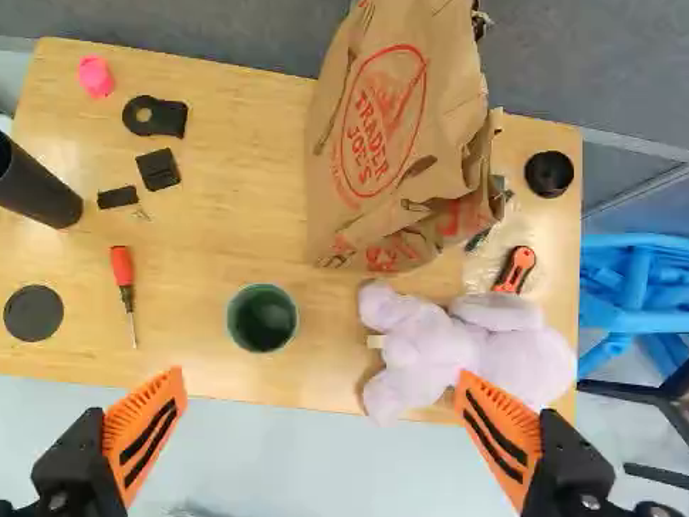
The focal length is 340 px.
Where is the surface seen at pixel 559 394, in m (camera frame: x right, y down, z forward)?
(0.273, 0.174, 0.431)

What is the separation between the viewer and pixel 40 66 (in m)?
0.619

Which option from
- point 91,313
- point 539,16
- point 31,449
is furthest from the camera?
point 31,449

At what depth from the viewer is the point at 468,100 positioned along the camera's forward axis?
35.7 cm

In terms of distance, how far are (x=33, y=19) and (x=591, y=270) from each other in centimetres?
170.3

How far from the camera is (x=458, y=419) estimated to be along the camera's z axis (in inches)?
22.67

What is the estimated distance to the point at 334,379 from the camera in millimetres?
559

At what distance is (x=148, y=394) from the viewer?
0.136m

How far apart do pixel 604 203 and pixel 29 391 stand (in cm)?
203.2

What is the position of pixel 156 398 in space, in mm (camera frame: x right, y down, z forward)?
(-82, 61, 136)

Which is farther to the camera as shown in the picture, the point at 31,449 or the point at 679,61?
the point at 31,449

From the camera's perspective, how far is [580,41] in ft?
2.036

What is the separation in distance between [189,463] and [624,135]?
1.552 m

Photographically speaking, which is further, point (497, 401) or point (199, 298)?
point (199, 298)

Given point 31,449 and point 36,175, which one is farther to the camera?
point 31,449

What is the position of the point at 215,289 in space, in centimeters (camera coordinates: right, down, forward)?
(-22.3, 5.3, 57.0)

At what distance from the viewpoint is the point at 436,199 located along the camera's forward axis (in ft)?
1.107

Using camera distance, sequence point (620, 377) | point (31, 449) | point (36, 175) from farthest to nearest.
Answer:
point (620, 377) → point (31, 449) → point (36, 175)

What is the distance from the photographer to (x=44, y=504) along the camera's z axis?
85 mm

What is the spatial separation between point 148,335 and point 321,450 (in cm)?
88.4

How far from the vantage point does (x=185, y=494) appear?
1.054 m

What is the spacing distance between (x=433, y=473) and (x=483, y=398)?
4.256ft

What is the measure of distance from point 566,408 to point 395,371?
374 millimetres
